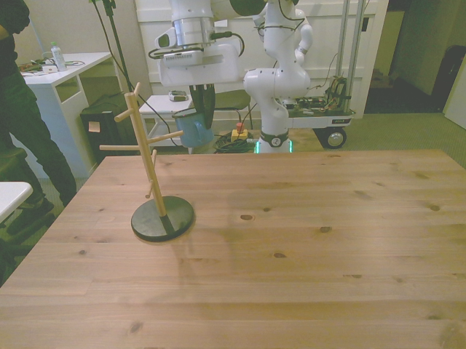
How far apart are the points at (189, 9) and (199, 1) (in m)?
0.023
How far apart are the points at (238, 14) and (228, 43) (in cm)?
10.2
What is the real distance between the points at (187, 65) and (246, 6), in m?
0.168
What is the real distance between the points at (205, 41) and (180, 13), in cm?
6.9
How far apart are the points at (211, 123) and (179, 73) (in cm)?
13.1
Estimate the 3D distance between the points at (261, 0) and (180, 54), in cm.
19.8
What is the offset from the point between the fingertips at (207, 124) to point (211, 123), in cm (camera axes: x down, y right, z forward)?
-0.3, 1.0, -0.2
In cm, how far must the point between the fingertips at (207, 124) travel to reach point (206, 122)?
1.5
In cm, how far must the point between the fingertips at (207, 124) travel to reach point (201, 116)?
2.5
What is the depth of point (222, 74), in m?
0.581
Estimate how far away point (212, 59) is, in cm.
58.0
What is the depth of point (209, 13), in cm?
55.5
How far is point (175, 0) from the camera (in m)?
0.540
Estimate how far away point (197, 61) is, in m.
0.596
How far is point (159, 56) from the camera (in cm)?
61.9
